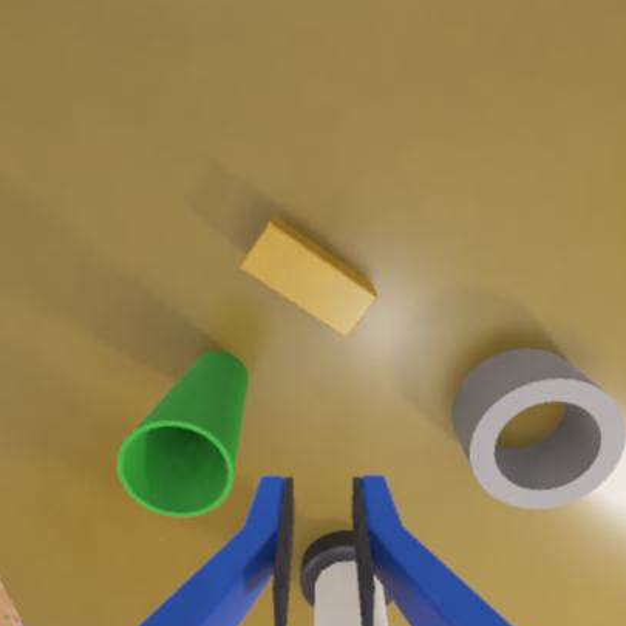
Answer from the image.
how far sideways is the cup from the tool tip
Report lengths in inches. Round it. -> left by 4 inches
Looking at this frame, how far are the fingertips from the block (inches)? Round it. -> 7 inches
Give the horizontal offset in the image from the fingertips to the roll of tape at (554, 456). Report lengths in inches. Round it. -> right by 7 inches
